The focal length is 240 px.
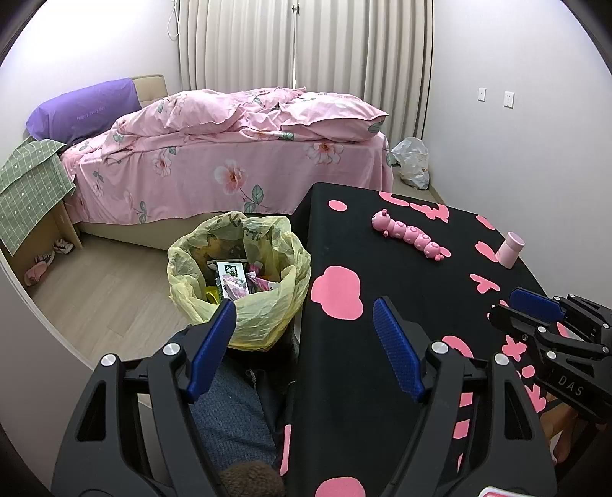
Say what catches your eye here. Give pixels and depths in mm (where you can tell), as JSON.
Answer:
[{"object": "yellow plastic bag", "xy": [245, 283], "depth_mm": 424}, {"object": "pink caterpillar toy", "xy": [409, 235], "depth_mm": 377}, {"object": "green-clothed box", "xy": [27, 195]}, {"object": "pink bed", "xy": [237, 161], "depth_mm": 702}, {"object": "white plastic bag", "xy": [411, 163], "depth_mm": 1782}, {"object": "small pink cup", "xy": [511, 249]}]

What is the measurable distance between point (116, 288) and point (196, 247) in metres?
0.890

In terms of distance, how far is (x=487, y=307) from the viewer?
278 mm

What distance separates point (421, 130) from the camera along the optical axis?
2021 millimetres

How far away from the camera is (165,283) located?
3.049 feet

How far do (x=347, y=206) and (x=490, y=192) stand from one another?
1.086 m

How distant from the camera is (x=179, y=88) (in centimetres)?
207.3

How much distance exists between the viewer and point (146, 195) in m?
0.839

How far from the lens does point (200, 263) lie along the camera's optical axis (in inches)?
16.07

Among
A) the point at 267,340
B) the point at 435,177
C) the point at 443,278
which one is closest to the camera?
the point at 267,340

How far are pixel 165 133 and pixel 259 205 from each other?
1.480ft

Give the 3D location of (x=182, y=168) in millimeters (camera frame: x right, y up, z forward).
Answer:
(-436, 271, 740)

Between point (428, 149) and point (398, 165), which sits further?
point (398, 165)

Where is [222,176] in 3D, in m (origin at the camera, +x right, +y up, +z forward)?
(-0.272, 0.229, 0.740)

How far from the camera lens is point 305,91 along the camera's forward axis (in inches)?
72.31

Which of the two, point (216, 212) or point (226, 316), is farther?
point (216, 212)

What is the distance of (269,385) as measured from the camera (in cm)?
26.5

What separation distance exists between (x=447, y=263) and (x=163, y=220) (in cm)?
103.2
